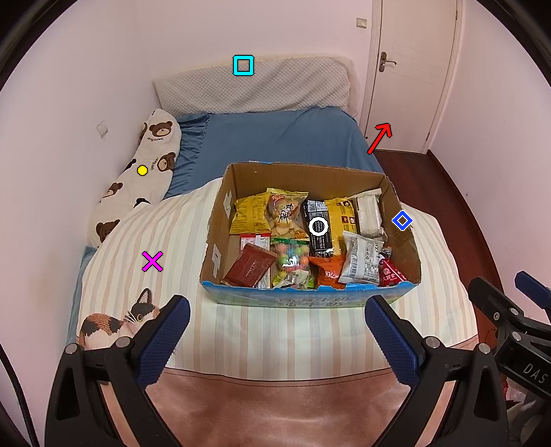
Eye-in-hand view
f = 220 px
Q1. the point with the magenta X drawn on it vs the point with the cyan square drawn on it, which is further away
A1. the point with the cyan square drawn on it

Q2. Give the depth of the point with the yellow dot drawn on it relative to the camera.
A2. 97.6 cm

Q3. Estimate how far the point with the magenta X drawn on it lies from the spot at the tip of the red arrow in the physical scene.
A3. 222.9 cm

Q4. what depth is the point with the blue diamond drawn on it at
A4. 32.7 cm

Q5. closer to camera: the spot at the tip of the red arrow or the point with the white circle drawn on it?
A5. the point with the white circle drawn on it

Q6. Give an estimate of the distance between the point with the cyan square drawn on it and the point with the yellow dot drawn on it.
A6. 98.6 cm

